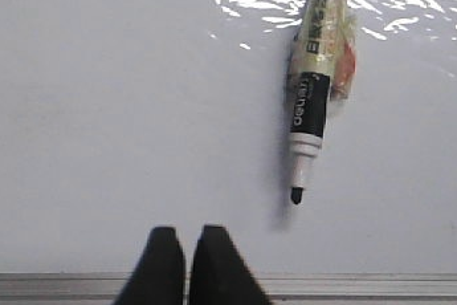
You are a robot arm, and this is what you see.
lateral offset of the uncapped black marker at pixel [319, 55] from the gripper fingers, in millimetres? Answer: 61 mm right
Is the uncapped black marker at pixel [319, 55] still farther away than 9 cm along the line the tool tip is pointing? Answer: yes
